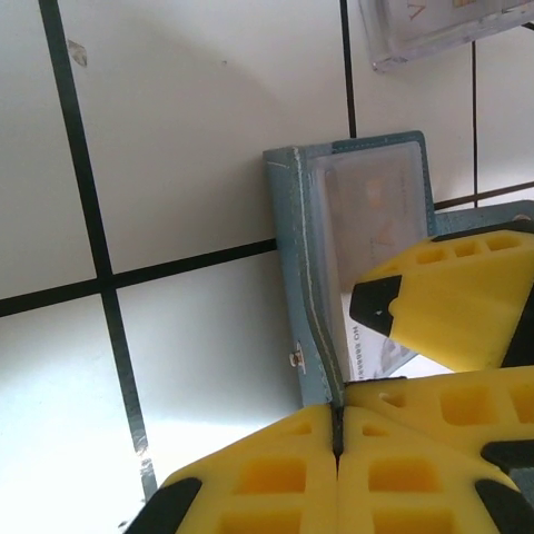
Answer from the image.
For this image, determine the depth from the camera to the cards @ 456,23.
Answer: The estimated depth of the cards @ 456,23 from the camera is 165 millimetres.
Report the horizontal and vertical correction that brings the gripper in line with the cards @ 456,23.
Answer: Relative to where the gripper currently aims, the cards @ 456,23 lie 45 millimetres right and 82 millimetres up.
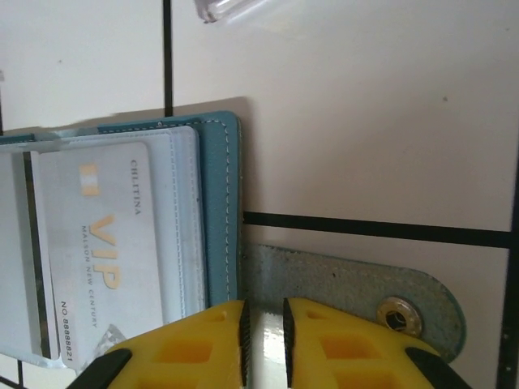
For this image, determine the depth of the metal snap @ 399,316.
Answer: The estimated depth of the metal snap @ 399,316 from the camera is 85 millimetres.
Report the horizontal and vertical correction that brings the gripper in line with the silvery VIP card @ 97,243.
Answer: Relative to where the gripper currently aims, the silvery VIP card @ 97,243 lies 61 millimetres left and 6 millimetres up.
